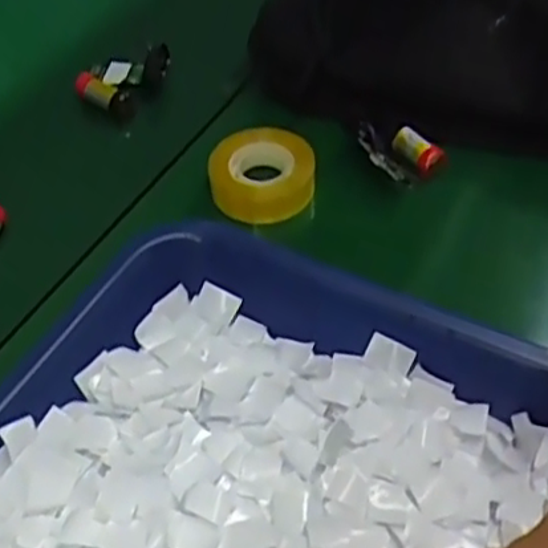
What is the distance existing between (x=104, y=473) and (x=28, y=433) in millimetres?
41

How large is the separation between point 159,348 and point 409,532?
0.136 m

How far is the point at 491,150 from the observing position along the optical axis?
0.454 meters

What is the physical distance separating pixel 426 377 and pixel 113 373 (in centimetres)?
13.6

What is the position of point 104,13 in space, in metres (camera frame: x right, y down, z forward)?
(-0.110, -0.169, 0.508)

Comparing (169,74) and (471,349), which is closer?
(471,349)

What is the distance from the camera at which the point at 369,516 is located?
28.6cm

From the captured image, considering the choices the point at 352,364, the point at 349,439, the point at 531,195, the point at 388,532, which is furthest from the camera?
the point at 531,195

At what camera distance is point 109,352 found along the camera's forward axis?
0.346 meters

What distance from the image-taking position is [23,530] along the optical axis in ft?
0.929

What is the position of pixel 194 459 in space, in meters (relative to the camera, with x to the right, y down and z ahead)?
(-0.031, 0.072, 0.297)

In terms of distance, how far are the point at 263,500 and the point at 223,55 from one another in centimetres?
30.3

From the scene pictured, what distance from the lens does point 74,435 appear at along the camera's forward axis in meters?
0.312

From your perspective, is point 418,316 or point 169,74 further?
point 169,74

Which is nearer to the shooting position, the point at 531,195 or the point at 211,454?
the point at 211,454

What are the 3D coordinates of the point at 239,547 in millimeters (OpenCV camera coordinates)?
(-12, 97, 273)

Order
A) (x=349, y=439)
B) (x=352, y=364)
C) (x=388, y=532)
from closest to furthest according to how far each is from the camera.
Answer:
(x=388, y=532)
(x=349, y=439)
(x=352, y=364)

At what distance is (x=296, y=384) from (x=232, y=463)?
53mm

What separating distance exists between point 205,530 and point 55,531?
2.23 inches

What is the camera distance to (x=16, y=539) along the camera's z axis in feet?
0.921

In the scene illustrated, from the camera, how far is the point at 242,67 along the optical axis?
482 millimetres

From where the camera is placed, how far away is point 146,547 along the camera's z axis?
27.3cm

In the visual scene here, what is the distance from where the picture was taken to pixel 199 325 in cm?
36.3
